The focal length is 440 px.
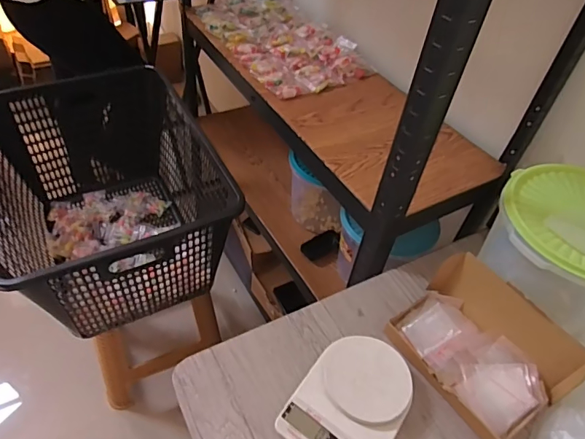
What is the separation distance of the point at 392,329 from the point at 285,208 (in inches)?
25.08

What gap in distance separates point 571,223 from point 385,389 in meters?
0.325

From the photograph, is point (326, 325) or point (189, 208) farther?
point (189, 208)

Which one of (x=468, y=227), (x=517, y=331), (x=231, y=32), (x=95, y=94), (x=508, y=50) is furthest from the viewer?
(x=95, y=94)

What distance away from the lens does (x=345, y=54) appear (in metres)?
1.060

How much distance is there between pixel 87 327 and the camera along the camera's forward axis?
858 mm

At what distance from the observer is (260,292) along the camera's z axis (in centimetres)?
140.9

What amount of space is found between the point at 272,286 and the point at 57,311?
2.335 feet

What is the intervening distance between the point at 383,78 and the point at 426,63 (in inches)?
21.41

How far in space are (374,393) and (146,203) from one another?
0.851m

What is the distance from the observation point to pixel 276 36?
110.4 cm

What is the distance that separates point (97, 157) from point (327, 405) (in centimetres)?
133.7

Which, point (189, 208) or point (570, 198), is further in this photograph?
point (189, 208)

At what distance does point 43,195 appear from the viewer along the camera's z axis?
1130 mm

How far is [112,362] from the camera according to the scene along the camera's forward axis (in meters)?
1.201

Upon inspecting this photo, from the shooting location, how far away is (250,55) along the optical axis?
1.050 metres

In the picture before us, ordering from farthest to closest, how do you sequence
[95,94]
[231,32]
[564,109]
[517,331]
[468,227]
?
1. [95,94]
2. [231,32]
3. [468,227]
4. [564,109]
5. [517,331]

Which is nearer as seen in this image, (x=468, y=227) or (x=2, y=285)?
(x=2, y=285)

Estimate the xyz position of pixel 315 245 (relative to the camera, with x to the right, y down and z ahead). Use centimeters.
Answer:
(5.7, 6.6, 112.0)

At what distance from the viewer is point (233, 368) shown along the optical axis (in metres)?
0.602

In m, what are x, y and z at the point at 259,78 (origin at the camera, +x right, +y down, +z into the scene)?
(-0.075, -0.319, 0.981)

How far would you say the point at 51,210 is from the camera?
113.9 cm

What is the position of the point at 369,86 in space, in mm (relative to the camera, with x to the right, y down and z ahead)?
(176, -306, 1009)
